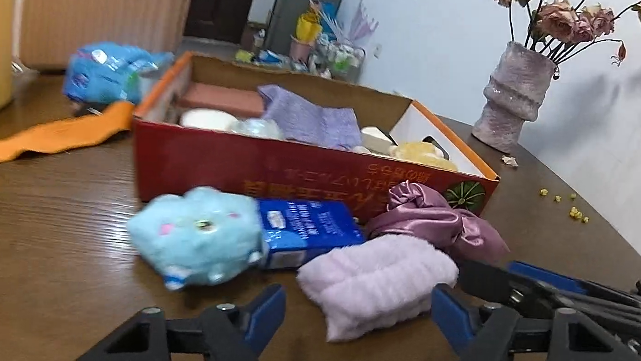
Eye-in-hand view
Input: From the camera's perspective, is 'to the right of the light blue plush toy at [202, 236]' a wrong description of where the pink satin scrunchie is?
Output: no
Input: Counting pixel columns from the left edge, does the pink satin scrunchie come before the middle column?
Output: no
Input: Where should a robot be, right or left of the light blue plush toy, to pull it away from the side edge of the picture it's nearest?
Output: right
